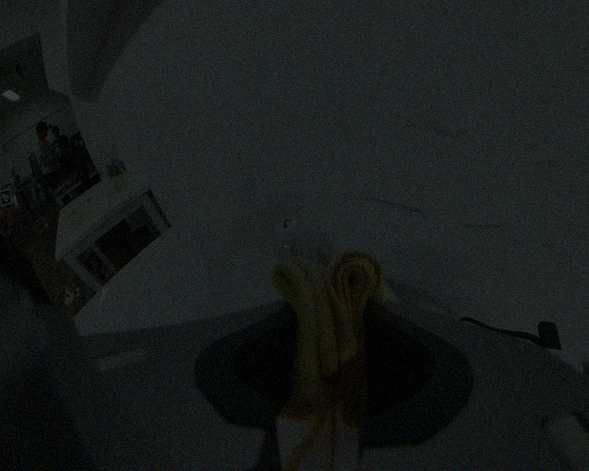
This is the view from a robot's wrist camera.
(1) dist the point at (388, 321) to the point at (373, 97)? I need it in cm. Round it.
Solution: 19 centimeters
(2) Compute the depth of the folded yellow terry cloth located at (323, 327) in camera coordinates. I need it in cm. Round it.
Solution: 10 centimeters
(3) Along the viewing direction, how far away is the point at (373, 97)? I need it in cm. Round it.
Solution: 15 centimeters
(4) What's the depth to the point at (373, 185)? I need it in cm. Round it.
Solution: 21 centimeters
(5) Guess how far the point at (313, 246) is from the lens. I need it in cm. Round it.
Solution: 37 centimeters
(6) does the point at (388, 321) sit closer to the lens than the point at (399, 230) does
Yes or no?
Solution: yes
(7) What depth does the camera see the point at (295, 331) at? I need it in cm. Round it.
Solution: 10 centimeters
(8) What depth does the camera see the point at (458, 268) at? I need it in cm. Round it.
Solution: 21 centimeters
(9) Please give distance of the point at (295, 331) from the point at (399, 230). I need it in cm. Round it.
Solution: 20 centimeters
